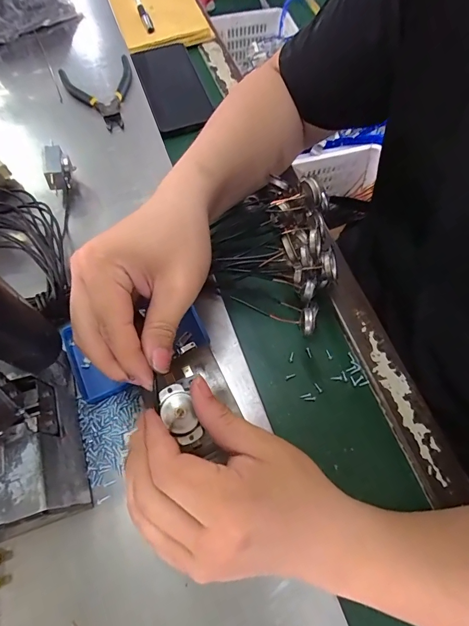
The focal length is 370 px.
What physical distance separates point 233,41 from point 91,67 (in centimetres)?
115.0

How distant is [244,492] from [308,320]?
150mm

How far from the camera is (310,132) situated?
39.4 cm

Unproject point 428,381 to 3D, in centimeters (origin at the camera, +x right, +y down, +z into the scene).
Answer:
(18.9, 6.7, 35.7)

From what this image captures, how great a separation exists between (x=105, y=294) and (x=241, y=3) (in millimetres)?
2420

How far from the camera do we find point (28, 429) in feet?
0.73

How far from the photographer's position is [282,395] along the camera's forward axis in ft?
1.08

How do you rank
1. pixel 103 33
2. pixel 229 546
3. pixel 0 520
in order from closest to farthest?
pixel 229 546 → pixel 0 520 → pixel 103 33

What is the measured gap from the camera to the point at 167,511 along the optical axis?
0.18 meters

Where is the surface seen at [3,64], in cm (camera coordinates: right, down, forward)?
(-32.8, -35.3, 52.1)

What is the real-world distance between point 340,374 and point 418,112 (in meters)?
0.23

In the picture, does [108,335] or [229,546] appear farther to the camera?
[108,335]

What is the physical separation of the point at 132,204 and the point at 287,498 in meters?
0.39

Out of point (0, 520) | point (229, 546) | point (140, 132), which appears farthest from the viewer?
point (140, 132)

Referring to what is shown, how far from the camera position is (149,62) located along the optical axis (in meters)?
0.53

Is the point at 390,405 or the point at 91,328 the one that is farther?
the point at 390,405

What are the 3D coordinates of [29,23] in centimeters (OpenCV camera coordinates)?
(-28.9, -40.9, 51.8)

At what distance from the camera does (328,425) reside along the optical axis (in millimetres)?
319

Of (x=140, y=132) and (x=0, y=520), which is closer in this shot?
(x=0, y=520)

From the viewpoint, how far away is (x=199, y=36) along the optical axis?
0.54 meters

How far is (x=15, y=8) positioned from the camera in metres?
0.49

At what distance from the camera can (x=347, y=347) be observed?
1.152 ft

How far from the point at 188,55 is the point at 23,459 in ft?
1.93
